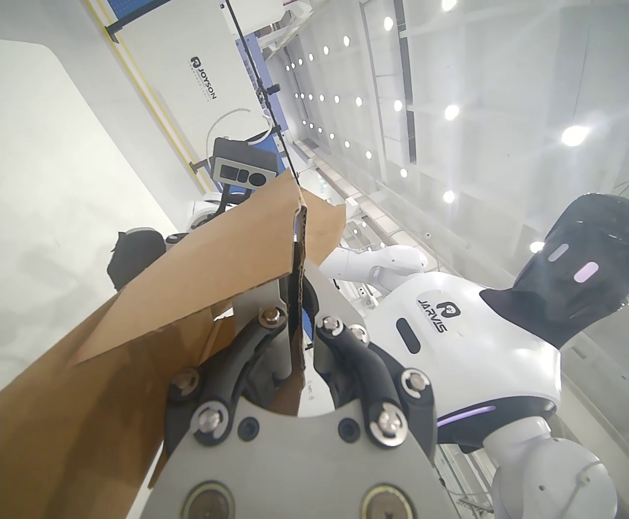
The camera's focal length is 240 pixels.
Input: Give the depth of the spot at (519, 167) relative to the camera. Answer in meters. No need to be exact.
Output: 3.6
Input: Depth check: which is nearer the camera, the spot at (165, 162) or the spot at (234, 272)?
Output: spot at (234, 272)
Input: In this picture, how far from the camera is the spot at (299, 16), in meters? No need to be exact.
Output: 5.0
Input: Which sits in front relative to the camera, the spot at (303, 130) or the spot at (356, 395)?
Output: spot at (356, 395)
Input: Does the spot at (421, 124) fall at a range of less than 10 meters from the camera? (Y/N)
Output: Y
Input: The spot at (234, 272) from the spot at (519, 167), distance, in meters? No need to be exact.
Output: 5.3
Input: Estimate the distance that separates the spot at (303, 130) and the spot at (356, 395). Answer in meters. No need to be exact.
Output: 9.1
